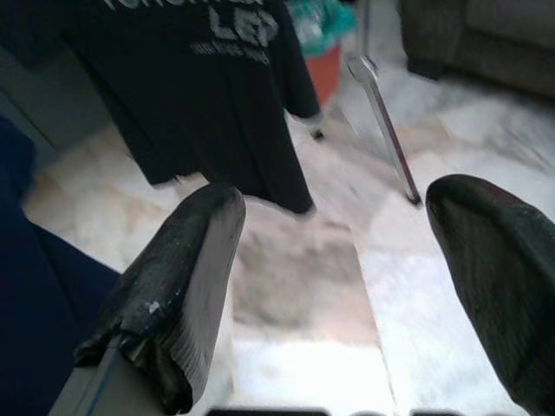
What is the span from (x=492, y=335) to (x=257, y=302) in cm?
75.6

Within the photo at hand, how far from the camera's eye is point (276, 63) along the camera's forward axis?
1.390 feet

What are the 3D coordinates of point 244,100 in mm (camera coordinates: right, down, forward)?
(-45, -140, 470)

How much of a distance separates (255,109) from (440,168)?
663mm

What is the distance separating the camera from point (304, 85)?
0.446 meters

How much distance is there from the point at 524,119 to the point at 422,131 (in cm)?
27.9

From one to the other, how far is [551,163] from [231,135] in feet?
2.786

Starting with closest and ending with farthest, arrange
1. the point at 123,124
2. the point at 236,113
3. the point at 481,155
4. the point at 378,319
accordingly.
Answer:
1. the point at 236,113
2. the point at 123,124
3. the point at 378,319
4. the point at 481,155

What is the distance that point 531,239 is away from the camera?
64mm

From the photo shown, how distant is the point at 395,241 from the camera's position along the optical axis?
2.747ft

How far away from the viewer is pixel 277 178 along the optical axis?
1.843ft

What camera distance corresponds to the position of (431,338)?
701mm

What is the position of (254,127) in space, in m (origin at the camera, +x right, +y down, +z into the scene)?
(-0.034, -0.110, 0.500)

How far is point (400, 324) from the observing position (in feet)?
2.380

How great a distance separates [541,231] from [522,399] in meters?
0.032

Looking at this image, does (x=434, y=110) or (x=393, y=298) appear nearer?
(x=393, y=298)

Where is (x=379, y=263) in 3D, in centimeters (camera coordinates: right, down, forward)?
(23.4, 13.6, 81.0)

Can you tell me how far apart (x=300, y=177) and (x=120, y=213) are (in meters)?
0.656

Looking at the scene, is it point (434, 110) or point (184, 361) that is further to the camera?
point (434, 110)

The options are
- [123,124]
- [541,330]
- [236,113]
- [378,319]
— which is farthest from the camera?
[378,319]

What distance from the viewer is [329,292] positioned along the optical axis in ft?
2.580

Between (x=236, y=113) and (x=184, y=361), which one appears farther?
(x=236, y=113)

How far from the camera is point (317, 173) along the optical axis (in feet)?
3.243
